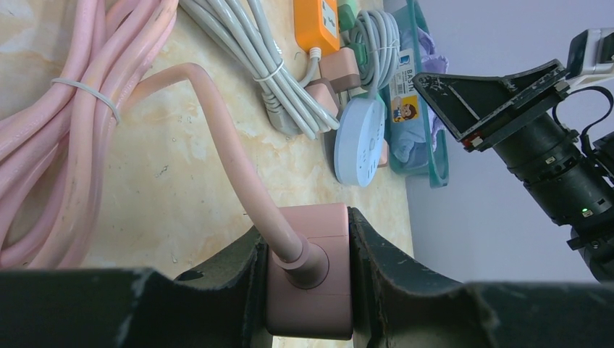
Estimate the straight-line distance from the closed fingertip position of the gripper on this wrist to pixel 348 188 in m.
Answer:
0.270

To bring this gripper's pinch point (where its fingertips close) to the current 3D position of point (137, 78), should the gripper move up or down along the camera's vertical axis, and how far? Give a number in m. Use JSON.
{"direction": "up", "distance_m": 0.064}

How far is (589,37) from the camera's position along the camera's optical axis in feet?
0.915

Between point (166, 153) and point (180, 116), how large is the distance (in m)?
0.027

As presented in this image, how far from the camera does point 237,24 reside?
196 mm

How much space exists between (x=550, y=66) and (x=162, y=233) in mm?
328

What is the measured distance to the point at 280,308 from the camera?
0.098 m

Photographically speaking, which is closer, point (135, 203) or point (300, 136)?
point (135, 203)

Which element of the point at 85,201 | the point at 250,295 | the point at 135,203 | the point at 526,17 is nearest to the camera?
the point at 250,295

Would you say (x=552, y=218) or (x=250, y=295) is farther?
(x=552, y=218)

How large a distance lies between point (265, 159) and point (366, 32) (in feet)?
0.797

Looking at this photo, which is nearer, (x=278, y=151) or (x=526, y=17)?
(x=278, y=151)

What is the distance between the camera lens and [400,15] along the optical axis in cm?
57.0

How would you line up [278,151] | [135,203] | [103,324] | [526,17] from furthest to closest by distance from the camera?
1. [526,17]
2. [278,151]
3. [135,203]
4. [103,324]

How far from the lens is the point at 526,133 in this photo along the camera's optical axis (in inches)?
11.41

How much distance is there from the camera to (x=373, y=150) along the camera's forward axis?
39.7cm

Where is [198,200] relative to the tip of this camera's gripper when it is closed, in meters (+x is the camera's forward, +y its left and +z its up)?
(0.053, 0.074, 0.002)

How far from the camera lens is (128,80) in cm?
13.9

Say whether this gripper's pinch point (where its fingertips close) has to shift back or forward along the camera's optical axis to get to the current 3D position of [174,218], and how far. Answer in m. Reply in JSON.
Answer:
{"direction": "forward", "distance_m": 0.037}

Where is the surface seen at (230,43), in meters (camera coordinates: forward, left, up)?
(0.208, 0.054, 0.087)

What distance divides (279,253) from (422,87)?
0.282 meters

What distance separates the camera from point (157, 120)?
0.602 ft

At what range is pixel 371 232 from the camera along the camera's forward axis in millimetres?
110

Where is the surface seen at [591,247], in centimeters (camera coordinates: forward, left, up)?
(28.1, -25.4, -6.7)

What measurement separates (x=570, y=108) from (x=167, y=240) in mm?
774

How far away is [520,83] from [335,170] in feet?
0.653

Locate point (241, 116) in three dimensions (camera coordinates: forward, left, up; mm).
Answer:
(249, 56, 46)
